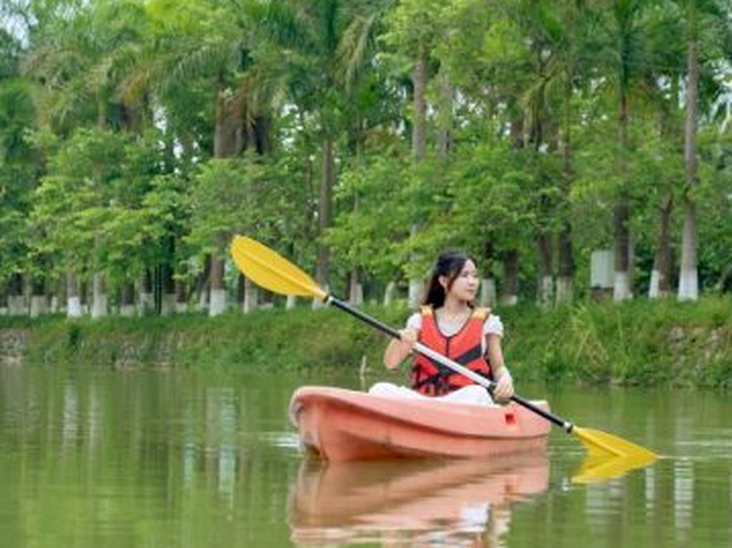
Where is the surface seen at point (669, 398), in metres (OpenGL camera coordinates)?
(4.46, -1.82, -29.99)

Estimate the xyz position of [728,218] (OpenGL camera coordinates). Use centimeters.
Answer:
(842, 128, -4744)

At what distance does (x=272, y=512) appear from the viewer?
36.9 ft

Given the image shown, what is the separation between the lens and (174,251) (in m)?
56.8

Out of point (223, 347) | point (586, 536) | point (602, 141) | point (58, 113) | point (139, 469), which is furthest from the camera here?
point (58, 113)

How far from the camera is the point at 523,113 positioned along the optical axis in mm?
41304

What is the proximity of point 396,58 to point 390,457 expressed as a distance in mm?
28186

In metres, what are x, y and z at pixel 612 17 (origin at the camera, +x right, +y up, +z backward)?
(4.87, 5.07, -40.44)

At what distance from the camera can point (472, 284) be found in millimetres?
15613

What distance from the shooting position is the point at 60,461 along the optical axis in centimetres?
1495

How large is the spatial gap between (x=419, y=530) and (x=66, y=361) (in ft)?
151

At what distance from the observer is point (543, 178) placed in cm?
4116

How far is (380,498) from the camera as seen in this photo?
12259mm

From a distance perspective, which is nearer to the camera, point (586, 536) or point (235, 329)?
point (586, 536)

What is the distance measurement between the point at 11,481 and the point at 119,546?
12.4ft

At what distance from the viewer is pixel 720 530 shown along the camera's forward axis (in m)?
10.6

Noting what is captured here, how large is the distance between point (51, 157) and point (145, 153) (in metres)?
4.21

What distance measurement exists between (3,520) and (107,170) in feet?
158

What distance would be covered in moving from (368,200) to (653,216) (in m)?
7.09

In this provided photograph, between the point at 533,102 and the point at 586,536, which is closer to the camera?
the point at 586,536

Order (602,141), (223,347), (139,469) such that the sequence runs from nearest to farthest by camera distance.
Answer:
(139,469), (602,141), (223,347)

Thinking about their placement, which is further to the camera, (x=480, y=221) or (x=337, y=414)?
(x=480, y=221)

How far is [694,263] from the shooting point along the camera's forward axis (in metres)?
38.3
